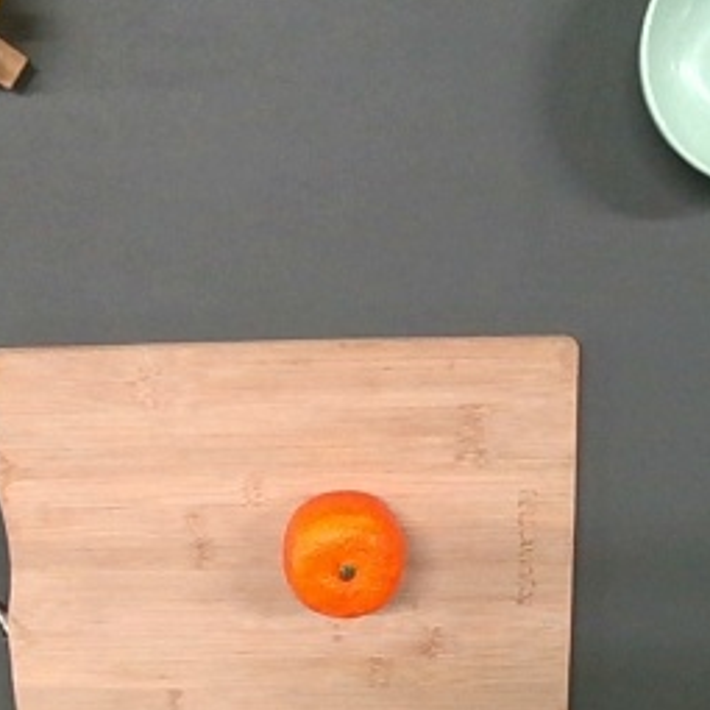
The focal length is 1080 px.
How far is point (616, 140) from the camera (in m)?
0.58
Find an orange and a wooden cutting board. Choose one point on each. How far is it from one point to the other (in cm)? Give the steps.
Orange: pixel (346, 538), depth: about 56.4 cm
Wooden cutting board: pixel (154, 466), depth: about 61.7 cm
Difference across the image: about 11.3 cm
Depth difference = 61.7 - 56.4 = 5.3 cm
Straight-line distance = sqrt(difference across the image^2 + depth difference^2) = sqrt(11.3^2 + 5.3^2) = 12.5 cm
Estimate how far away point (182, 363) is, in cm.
60.5
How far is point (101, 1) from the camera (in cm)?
57.7
